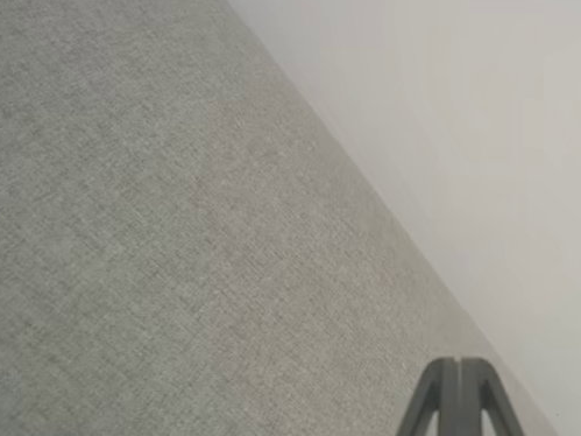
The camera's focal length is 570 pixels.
Q1. The spot at pixel (x=243, y=328) or the spot at pixel (x=212, y=139), which one's closer?
A1. The spot at pixel (x=243, y=328)

Q2. The spot at pixel (x=106, y=190) or the spot at pixel (x=178, y=1), which one's closer?
A2. The spot at pixel (x=106, y=190)

Q3. The spot at pixel (x=572, y=174) or the spot at pixel (x=99, y=262), which one's closer?
A3. The spot at pixel (x=99, y=262)

Q4. How far back from the lens is the spot at pixel (x=143, y=321)?
A4. Approx. 22.2 cm

Q5. If you measured straight from the spot at pixel (x=212, y=139) to the spot at pixel (x=143, y=321) with a ruler, what would you get?
A5. Approx. 11.9 cm

